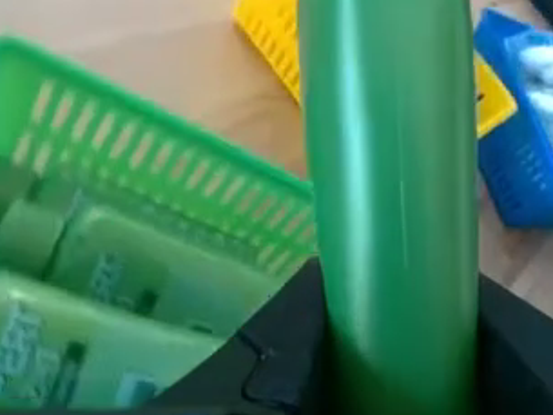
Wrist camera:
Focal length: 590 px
The camera is separated from the green tube located at (387, 207) by 7 centimetres.
The range from the camera to the spot at (84, 51) is 27 centimetres.
Between the spot at (292, 9) and the spot at (138, 116), the object deeper in the scene is the spot at (292, 9).
Comparing how far the spot at (20, 303) and the spot at (165, 229) are from the camera, the nearer is the spot at (20, 303).
The z-distance from the camera to the spot at (60, 260) is 18 centimetres.
Looking through the camera, the spot at (64, 2) is about 28 centimetres away.
From the green tube located at (387, 207) to the spot at (64, 2) it is 25 centimetres.
